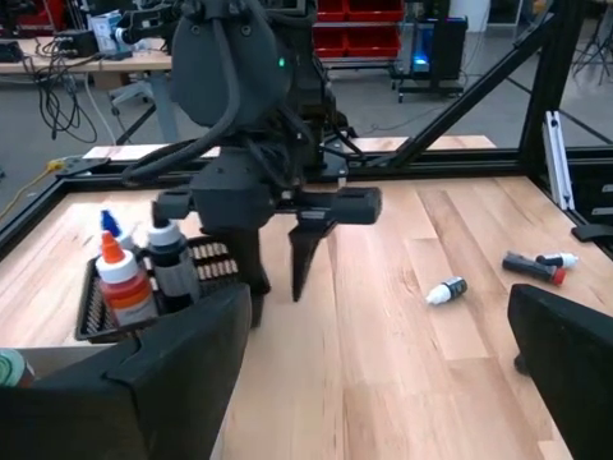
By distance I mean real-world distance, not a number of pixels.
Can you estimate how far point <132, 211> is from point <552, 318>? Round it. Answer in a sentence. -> Point <552, 318> and point <132, 211> sit about 60 cm from each other.
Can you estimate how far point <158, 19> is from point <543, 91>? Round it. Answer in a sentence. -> Point <543, 91> and point <158, 19> sit about 169 cm from each other.
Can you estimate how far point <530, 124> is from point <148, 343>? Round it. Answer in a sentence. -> Point <148, 343> and point <530, 124> sit about 68 cm from each other.
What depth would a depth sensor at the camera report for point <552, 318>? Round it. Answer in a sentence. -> Relative to the camera, point <552, 318> sits at a depth of 8 cm.
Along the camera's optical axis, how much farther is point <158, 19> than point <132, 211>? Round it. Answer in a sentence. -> Along the optical axis, point <158, 19> is offset behind point <132, 211> by 119 cm.
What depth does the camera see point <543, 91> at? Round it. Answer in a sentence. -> The distance from the camera to point <543, 91> comes out to 57 cm.
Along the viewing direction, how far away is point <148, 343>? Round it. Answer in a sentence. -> Point <148, 343> appears at a camera distance of 7 cm.
